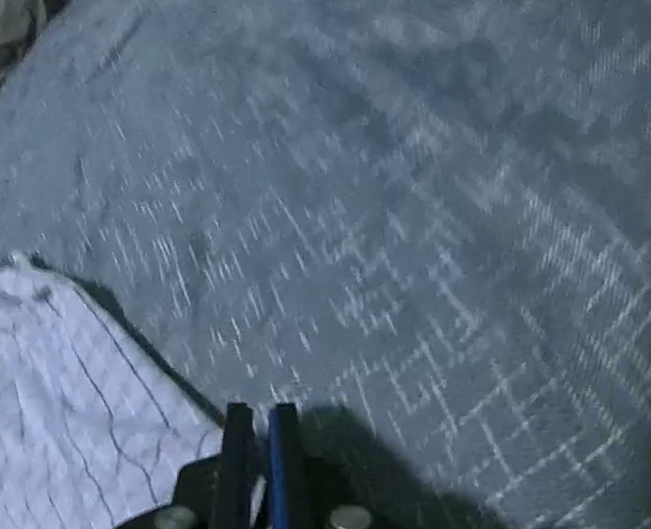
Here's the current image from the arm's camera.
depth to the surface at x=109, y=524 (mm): 148
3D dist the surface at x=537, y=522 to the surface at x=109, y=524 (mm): 136
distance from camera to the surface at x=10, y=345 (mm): 242
